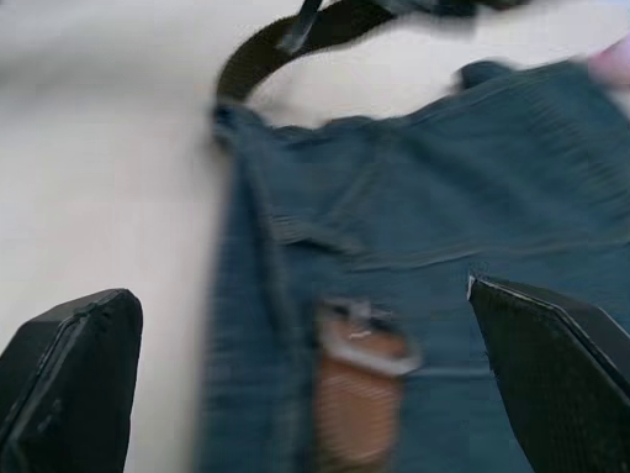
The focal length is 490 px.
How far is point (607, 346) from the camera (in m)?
0.065
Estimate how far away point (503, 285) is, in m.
0.091
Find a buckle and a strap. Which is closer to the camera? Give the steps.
Buckle: pixel (359, 336), depth ~ 18.6 cm
Strap: pixel (344, 14), depth ~ 25.6 cm
Depths: 18.6 < 25.6
Closer: buckle
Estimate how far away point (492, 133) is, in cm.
31.6
